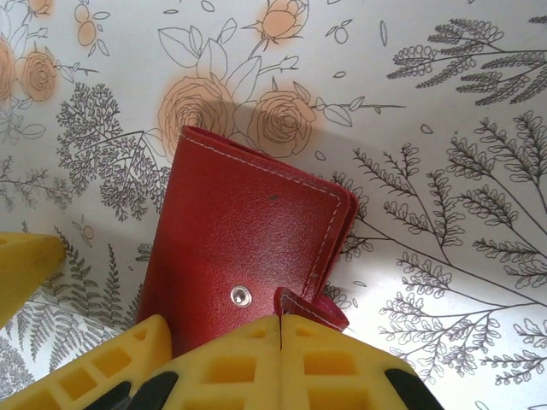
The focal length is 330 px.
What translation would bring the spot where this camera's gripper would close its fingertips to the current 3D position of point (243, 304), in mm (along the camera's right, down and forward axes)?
(-14, 2, 32)

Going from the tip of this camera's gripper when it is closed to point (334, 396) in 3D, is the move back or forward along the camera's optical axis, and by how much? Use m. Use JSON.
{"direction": "back", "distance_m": 0.035}

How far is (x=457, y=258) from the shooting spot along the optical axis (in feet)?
0.370

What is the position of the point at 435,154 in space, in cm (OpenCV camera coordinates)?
(5.4, -1.7, 11.1)

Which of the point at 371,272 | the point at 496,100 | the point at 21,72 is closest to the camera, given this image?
the point at 496,100

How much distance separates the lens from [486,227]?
0.108 metres

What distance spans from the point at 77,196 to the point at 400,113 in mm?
168

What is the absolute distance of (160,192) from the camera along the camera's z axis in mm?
159

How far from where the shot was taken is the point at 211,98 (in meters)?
0.142

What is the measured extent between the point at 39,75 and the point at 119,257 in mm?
110

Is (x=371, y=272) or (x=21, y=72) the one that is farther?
(x=21, y=72)

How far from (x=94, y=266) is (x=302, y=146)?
13.6 centimetres

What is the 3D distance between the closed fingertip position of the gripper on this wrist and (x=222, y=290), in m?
0.041

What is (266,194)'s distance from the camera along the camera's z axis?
115mm

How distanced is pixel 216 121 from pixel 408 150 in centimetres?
7.8

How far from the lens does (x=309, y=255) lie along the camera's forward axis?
112 mm

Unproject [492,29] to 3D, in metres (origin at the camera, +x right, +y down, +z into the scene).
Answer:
(0.066, -0.054, 0.101)

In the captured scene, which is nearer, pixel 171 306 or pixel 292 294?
pixel 292 294

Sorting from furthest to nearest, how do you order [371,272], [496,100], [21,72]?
[21,72]
[371,272]
[496,100]

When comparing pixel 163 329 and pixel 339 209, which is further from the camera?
pixel 163 329

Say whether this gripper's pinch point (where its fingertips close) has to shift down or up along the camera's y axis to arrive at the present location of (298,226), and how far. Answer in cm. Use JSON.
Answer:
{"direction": "up", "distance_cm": 2.8}

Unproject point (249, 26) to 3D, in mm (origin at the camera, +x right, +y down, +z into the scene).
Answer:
(-11, -71, 131)

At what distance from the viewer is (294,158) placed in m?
0.131

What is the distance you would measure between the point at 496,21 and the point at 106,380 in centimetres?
16.5

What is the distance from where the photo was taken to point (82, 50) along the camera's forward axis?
167 millimetres

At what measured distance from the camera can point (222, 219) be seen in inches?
4.84

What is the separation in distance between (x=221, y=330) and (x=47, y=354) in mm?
154
